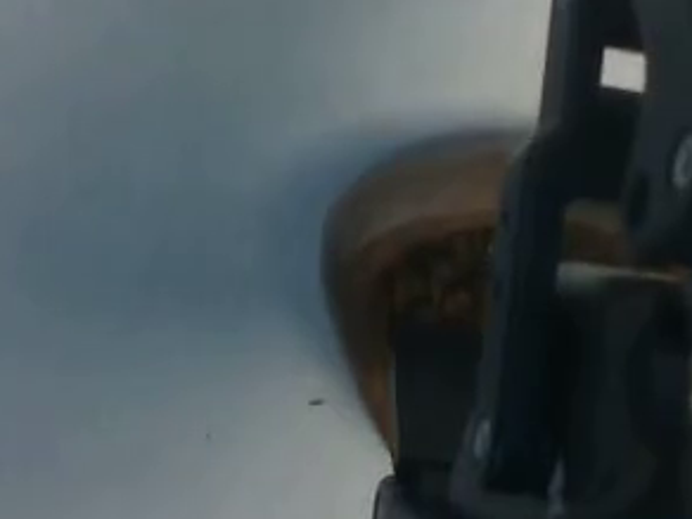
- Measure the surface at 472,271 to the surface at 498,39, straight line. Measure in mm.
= 44
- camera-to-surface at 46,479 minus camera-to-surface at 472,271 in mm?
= 70
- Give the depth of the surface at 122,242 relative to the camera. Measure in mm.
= 303
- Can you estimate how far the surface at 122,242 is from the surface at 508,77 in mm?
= 88
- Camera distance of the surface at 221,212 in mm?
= 299
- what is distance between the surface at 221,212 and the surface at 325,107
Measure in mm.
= 33
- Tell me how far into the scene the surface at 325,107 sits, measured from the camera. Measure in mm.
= 284
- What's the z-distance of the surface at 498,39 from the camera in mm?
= 276
